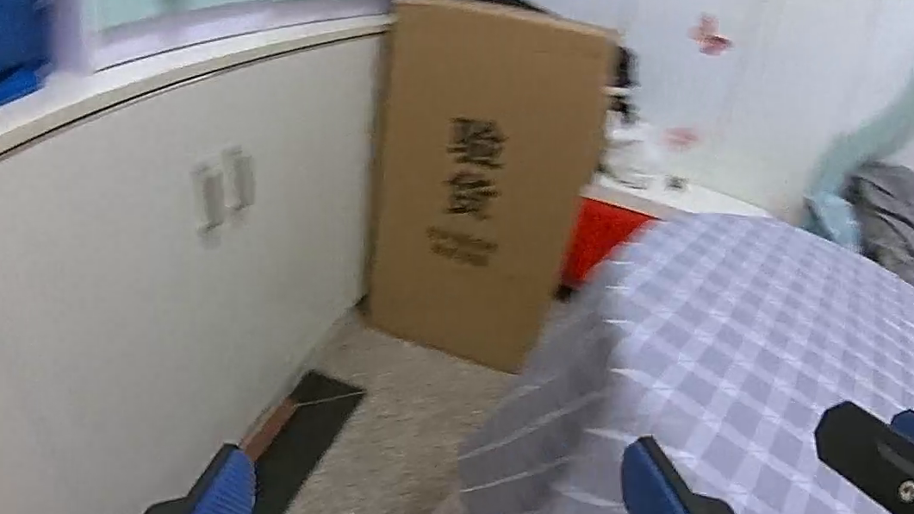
From the tall cardboard box located at column 495, row 102, is the grey checked cloth located at column 715, row 335 down or up in the frame?
Answer: down
Is the tall cardboard box located at column 495, row 102 too wide for the fingers, given they open to 300 millimeters? (Y/N)
Answer: Y.
Benchmarked against the tall cardboard box located at column 495, row 102, is the grey checked cloth located at column 715, row 335 farther or closer from the viewer's standpoint?
Answer: closer
Moving the grey checked cloth located at column 715, row 335 toward the tall cardboard box located at column 495, row 102: is that a move to the left or to the right in this view?
Answer: left
